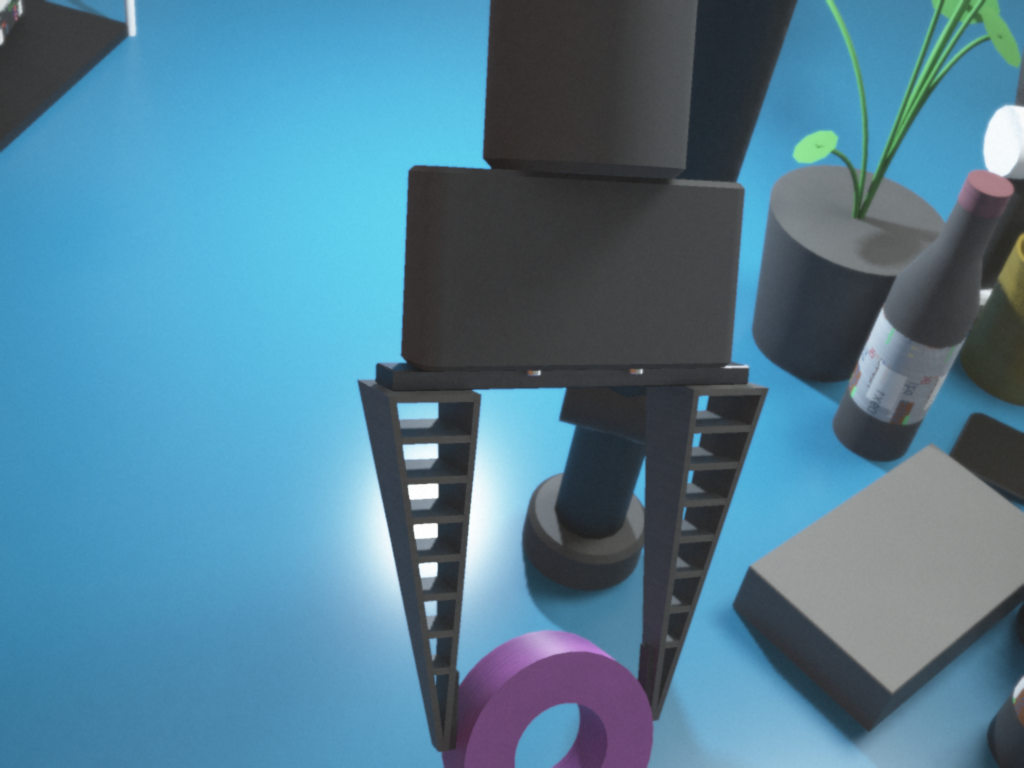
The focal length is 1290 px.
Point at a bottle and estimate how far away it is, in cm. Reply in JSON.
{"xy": [921, 328], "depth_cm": 88.1}
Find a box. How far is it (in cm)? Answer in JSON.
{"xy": [891, 583], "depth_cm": 82.1}
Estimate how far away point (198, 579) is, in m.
0.80
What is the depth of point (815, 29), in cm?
148.3
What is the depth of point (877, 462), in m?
0.96
